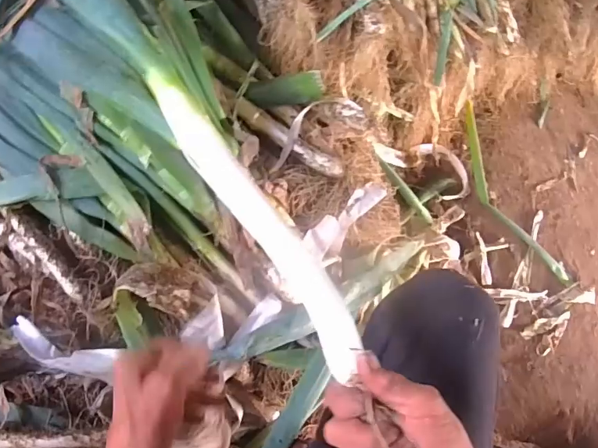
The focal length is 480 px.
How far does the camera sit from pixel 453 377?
1.318ft

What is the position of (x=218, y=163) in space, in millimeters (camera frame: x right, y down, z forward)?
(-64, -50, 386)

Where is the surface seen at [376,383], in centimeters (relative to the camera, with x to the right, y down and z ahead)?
(5.1, 10.2, 29.7)

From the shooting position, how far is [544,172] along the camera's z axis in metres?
1.13

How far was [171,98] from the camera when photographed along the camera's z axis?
0.41m

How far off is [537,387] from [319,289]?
2.447ft

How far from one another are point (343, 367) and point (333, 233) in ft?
1.18

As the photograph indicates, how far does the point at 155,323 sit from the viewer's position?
636 mm

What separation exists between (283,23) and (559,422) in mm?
892

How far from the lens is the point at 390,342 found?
17.43 inches

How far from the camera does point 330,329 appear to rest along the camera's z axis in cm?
32.9

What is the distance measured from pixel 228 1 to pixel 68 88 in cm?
38.7

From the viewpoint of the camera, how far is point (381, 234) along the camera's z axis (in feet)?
2.20

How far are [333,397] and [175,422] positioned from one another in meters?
0.11

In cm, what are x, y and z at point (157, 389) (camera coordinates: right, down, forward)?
(-9.7, 11.0, 30.4)

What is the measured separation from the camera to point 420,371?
0.41 m

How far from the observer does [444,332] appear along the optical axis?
1.387ft
